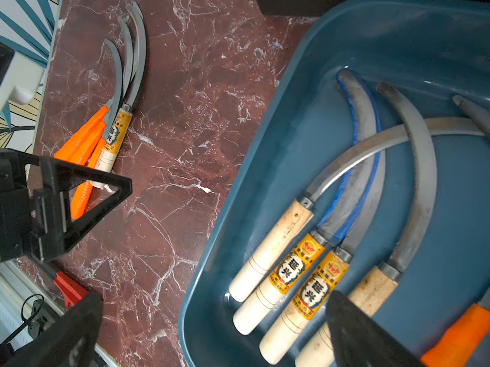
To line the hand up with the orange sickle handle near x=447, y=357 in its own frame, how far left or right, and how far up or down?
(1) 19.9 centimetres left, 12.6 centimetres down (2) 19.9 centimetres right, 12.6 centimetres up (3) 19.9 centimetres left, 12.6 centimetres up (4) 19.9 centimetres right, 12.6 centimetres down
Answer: 4
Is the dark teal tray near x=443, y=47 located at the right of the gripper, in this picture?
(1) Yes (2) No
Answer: 1
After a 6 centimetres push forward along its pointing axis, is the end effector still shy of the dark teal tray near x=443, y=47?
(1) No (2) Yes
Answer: 2
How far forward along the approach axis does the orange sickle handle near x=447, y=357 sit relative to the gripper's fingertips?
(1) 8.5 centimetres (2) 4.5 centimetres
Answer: 2
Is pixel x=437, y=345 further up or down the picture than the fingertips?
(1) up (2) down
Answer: 2
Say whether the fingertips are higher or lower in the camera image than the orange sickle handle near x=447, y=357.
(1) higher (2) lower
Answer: 1
